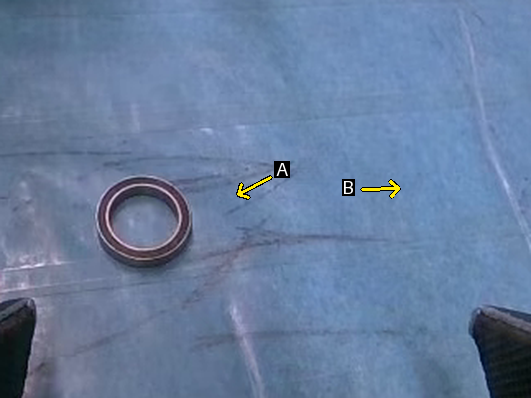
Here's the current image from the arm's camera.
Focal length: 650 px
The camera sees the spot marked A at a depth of 0.15 meters.
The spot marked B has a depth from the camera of 0.16 meters.
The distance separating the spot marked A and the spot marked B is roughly 0.04 meters.
